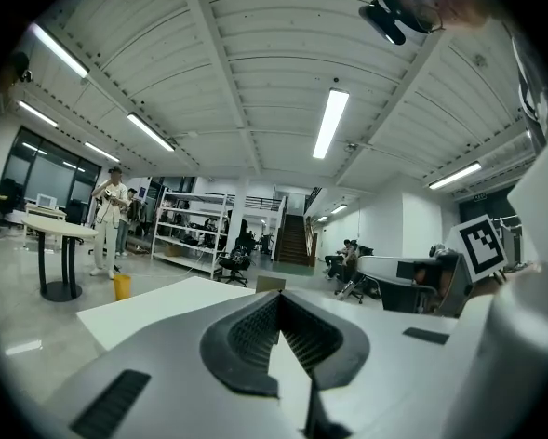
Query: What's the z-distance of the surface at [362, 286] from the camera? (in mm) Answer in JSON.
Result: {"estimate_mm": 2883}
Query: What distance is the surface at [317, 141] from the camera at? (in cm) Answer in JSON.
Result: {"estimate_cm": 180.3}
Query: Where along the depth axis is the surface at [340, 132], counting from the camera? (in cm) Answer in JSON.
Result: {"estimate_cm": 197.8}
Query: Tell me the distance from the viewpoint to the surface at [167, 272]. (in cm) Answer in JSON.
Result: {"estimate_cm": 249.4}
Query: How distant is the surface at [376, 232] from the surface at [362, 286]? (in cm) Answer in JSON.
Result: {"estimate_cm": 144.4}
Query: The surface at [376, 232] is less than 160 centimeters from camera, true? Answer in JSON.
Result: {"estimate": false}
